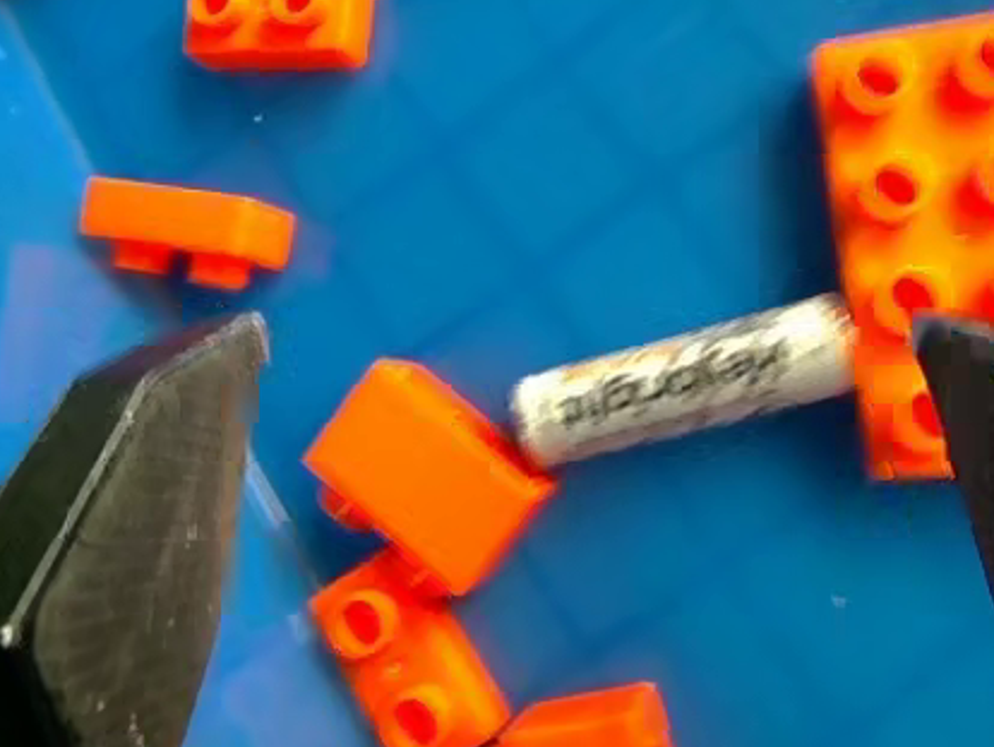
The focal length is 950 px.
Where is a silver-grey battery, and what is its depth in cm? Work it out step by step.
Location: (776, 359)
Edges: (517, 430), (851, 339)
Apparent span = sqrt((851 - 517)**2 + (430 - 339)**2) = 346 px
Actual span ~ 4.6 cm
Distance = focal length * actual span / apparent span = 950 * 4.6 / 346 = 12.6 cm
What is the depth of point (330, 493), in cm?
13.9
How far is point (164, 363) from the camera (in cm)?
7.9
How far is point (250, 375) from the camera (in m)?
0.101
